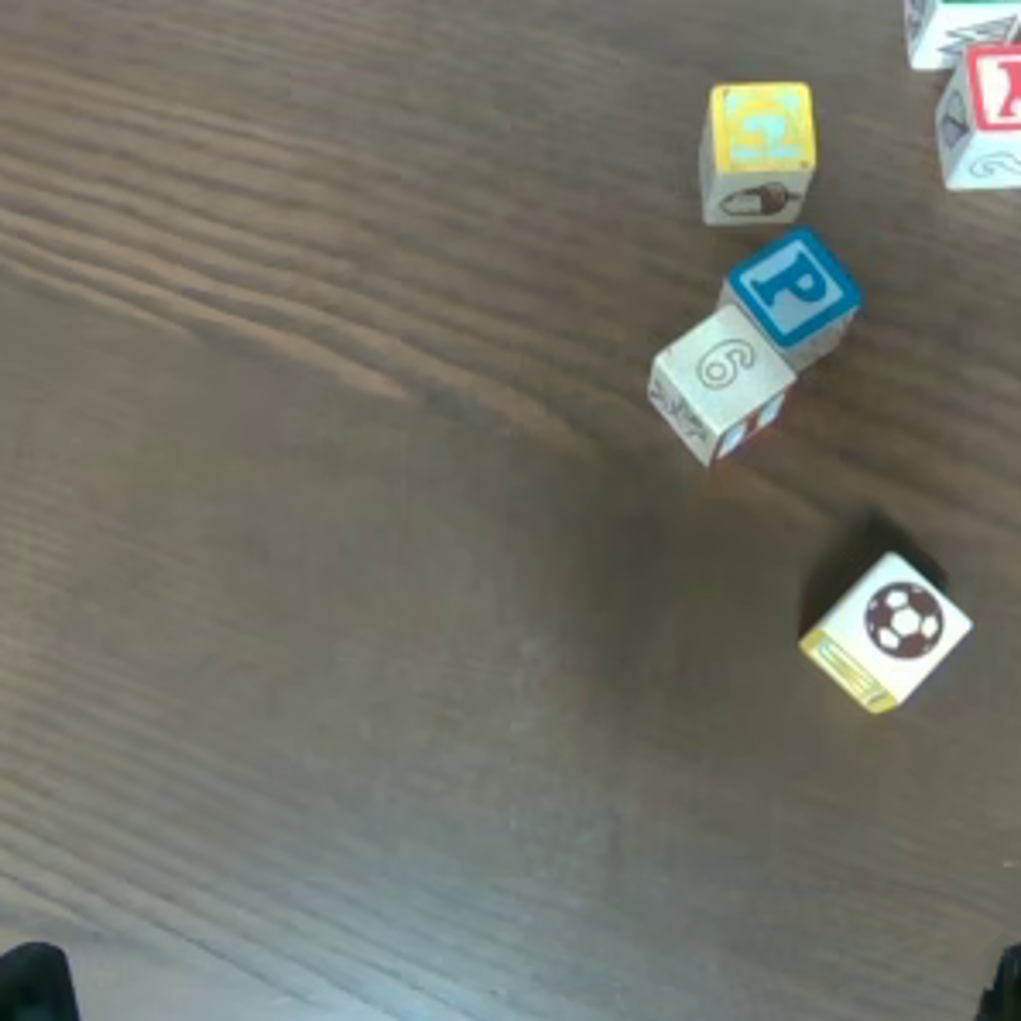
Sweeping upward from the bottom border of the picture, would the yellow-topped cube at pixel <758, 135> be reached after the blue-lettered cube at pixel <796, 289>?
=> Yes.
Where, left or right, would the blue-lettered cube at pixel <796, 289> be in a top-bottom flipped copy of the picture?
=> Right.
